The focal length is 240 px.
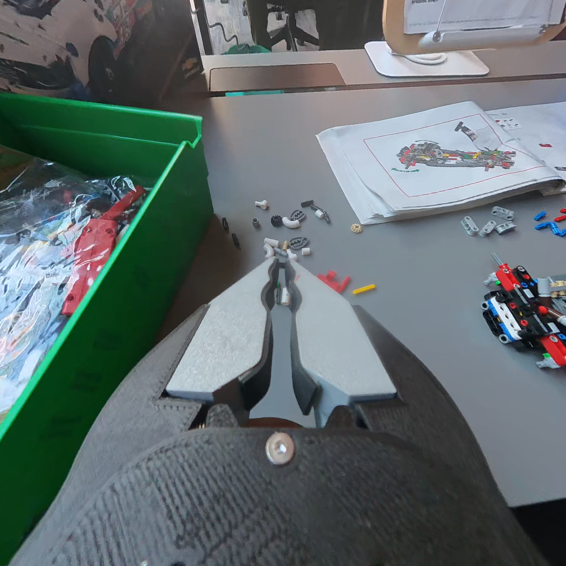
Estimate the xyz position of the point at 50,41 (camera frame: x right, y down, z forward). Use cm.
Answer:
(-26.7, -27.7, 27.3)

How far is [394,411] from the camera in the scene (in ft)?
0.198

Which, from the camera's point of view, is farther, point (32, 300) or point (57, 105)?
point (57, 105)

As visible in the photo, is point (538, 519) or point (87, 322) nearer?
point (87, 322)

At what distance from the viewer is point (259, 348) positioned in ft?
0.252

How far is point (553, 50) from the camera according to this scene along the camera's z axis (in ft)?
1.717

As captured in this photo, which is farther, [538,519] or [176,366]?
[538,519]

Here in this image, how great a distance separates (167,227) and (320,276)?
0.480 ft

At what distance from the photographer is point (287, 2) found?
1393 mm

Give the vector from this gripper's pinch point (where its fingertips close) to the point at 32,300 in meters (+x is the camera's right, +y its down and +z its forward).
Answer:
(-0.191, 0.029, 0.029)

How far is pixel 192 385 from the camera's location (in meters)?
0.066

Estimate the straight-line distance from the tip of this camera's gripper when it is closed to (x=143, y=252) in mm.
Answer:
97

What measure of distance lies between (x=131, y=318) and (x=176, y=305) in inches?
2.53

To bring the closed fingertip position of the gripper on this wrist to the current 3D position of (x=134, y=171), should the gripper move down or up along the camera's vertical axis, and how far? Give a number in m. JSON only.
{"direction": "up", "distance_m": 0.107}

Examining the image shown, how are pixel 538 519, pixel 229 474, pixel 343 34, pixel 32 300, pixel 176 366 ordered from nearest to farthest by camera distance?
1. pixel 229 474
2. pixel 176 366
3. pixel 32 300
4. pixel 538 519
5. pixel 343 34

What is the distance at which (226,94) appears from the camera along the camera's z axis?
1.440 feet

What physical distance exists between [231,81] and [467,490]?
1.972 ft

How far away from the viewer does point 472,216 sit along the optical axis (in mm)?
291

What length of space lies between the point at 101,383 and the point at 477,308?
319mm

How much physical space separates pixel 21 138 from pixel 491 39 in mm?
666

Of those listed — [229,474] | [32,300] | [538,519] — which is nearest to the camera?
[229,474]

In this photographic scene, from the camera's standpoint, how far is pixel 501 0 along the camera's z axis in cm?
36.6

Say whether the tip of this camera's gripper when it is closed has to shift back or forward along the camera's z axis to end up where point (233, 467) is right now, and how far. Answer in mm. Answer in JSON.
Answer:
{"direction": "back", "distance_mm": 105}

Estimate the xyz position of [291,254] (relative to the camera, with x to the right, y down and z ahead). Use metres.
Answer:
(0.009, -0.030, 0.254)

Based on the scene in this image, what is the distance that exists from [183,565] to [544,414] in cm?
27.7

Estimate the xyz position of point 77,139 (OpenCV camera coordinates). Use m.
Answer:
(-0.209, -0.146, 0.242)

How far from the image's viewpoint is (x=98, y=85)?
1.077 feet
